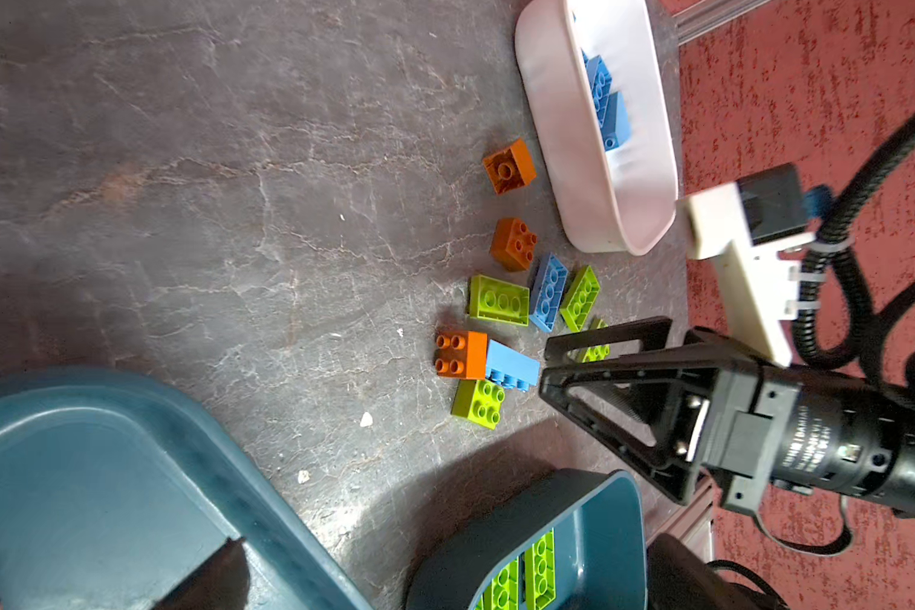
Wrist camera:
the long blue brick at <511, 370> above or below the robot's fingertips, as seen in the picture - Above.
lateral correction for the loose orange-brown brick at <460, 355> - Right.
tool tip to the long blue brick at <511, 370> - 9.0 inches.
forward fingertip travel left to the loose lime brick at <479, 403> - 7.5 inches.
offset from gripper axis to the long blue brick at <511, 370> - Right 2.0 inches, then down 3.2 inches.
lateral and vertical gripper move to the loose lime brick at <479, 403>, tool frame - Right 1.0 inches, then down 3.9 inches.
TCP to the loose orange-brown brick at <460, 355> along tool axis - 7.4 inches.
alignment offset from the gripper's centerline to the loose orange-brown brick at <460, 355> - Right 0.4 inches, then down 2.3 inches.
